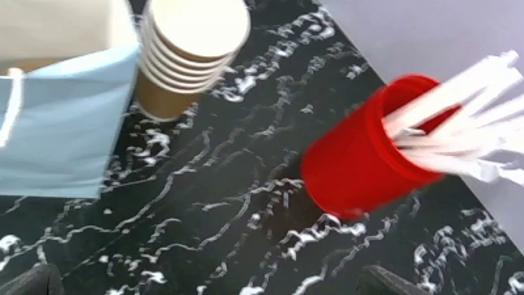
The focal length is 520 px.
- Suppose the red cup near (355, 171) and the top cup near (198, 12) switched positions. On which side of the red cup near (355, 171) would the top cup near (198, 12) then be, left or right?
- right
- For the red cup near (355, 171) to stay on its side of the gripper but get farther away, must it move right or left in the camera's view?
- right
